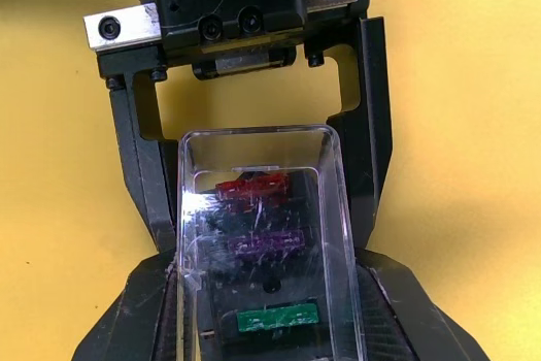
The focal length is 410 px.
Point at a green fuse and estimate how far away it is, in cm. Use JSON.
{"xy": [262, 320], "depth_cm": 8.9}
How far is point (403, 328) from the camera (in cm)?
6.5
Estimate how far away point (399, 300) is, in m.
0.072
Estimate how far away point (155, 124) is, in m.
0.125
